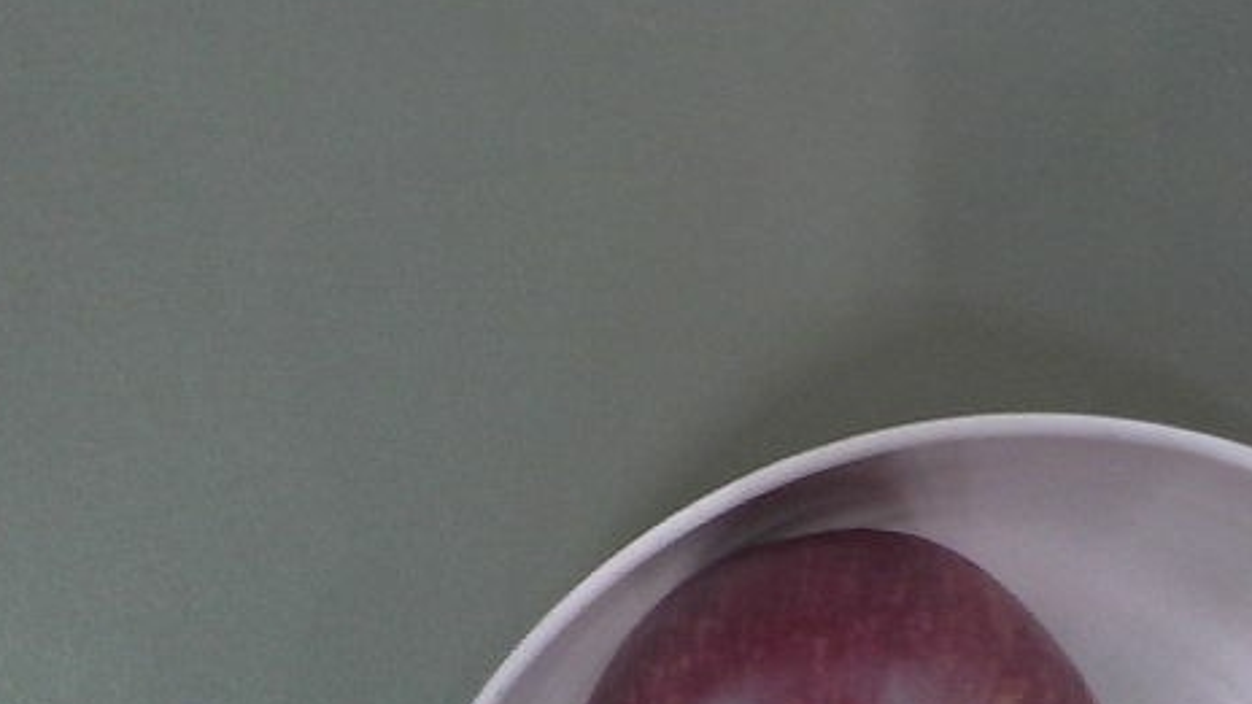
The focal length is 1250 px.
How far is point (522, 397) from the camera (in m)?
0.211
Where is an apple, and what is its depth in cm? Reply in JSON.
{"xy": [835, 678], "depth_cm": 14.7}
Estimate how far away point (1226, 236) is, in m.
0.209
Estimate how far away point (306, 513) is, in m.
0.212
